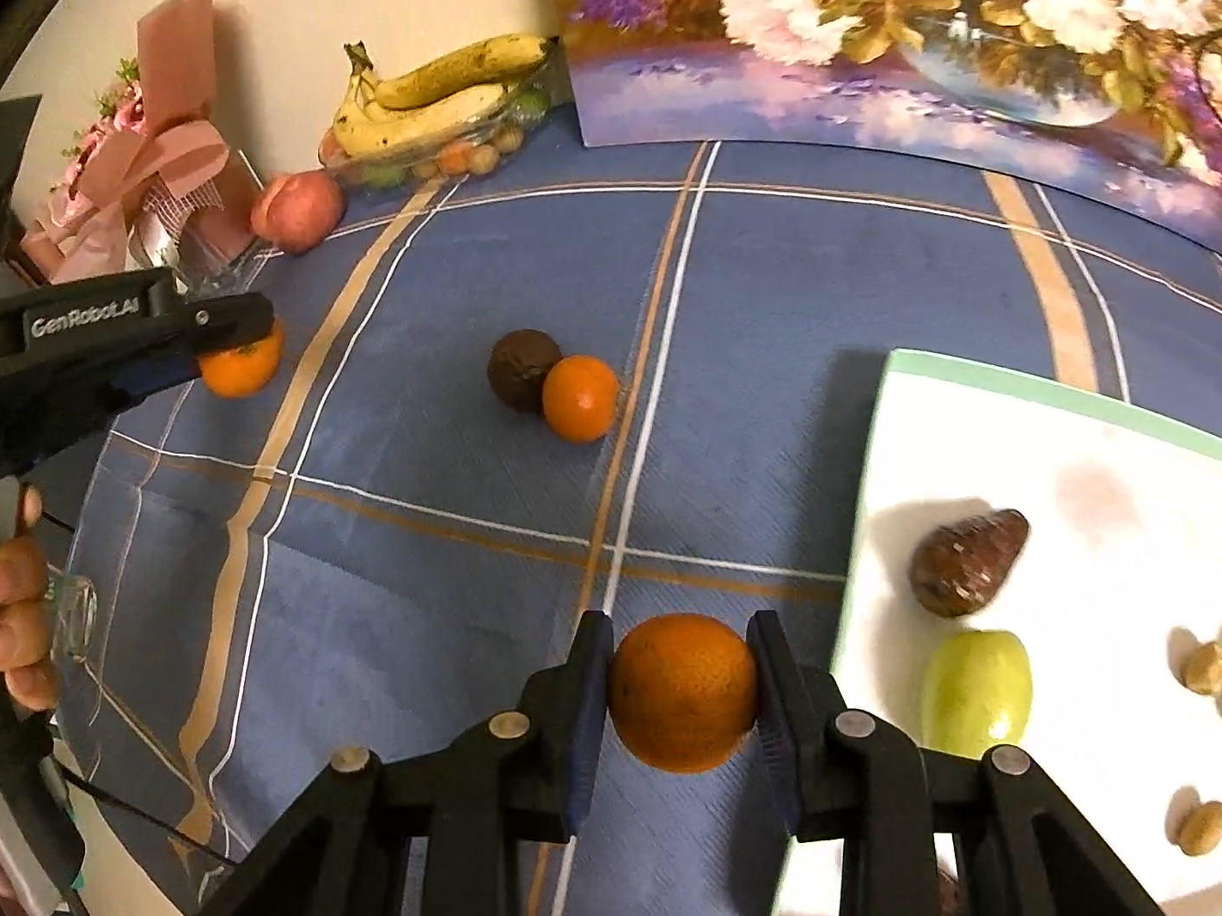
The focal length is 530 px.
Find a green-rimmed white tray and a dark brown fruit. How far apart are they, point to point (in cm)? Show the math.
Green-rimmed white tray: pixel (1098, 417), depth ≈ 17.4 cm
Dark brown fruit: pixel (522, 369), depth ≈ 21.7 cm
Difference in the image plane ≈ 25.2 cm
Depth difference = 21.7 - 17.4 = 4.3 cm
Straight-line distance = √(difference in the image plane² + depth difference²) = √(25.2² + 4.3²) = 25.6 cm
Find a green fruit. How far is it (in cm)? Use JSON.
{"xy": [978, 692], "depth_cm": 12.9}
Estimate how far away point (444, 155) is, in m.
0.330
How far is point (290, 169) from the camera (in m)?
0.429
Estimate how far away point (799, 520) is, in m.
0.198
